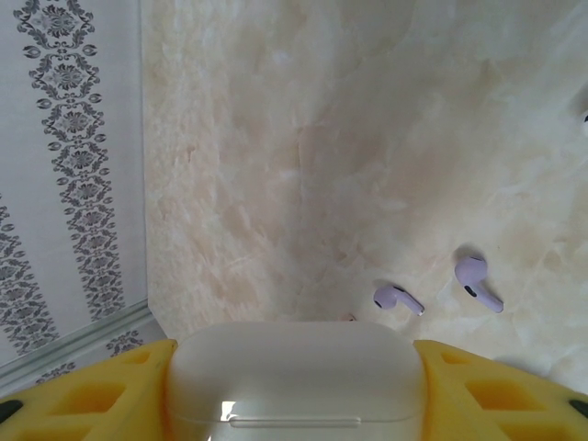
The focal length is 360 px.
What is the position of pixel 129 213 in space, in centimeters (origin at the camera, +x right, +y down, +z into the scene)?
(-28.4, -1.9, 61.9)

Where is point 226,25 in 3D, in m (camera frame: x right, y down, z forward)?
(-0.053, -0.156, 0.282)

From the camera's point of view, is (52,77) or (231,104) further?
(52,77)

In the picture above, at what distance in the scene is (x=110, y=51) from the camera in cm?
42.0

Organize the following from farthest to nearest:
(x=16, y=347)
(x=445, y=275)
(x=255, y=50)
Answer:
1. (x=16, y=347)
2. (x=255, y=50)
3. (x=445, y=275)

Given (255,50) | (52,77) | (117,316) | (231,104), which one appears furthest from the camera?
(117,316)

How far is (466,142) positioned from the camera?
0.178 metres

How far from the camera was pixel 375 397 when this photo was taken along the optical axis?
0.072 meters

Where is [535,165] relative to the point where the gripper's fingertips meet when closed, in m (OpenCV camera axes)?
(0.107, -0.061, 0.066)

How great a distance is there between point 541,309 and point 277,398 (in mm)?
166

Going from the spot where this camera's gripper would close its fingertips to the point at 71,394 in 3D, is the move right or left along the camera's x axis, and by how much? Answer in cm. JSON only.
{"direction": "left", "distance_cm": 4.5}

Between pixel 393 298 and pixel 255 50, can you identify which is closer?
pixel 393 298

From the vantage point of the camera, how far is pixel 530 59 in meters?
0.148

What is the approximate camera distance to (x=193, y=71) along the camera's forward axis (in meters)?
0.339

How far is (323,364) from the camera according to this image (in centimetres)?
7.5

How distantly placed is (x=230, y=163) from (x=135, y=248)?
0.435m

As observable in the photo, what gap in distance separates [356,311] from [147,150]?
363 mm

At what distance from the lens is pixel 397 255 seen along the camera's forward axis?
23.5cm

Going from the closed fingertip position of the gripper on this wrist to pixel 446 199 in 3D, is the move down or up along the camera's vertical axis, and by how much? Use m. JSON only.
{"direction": "up", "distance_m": 0.049}

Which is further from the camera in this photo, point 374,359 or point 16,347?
point 16,347

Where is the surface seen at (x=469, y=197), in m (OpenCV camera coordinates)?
(0.091, -0.014, 0.187)

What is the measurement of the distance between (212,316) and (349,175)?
359 millimetres

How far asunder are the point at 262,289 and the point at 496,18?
30.6 centimetres

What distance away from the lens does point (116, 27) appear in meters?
0.403

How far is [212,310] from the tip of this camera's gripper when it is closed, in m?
0.442

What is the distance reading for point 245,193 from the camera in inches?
13.53

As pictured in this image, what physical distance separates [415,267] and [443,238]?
30mm
